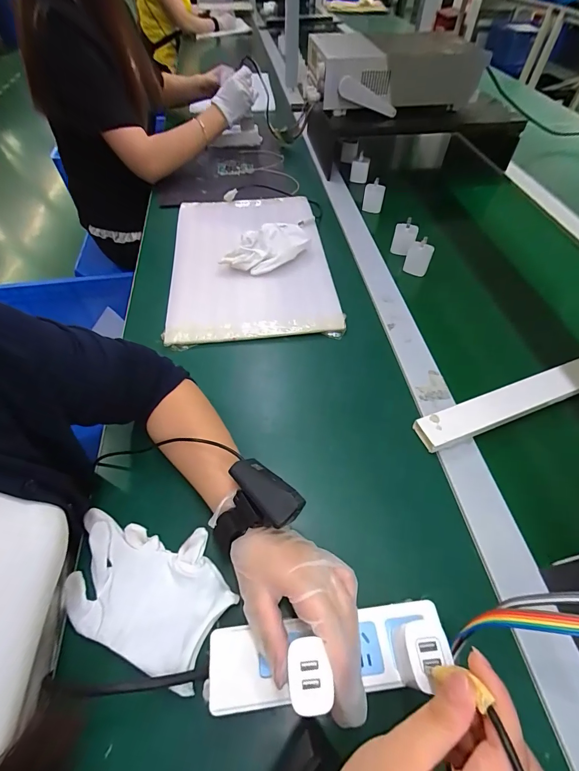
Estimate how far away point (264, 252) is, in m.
0.591
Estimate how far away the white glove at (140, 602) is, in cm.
32.5
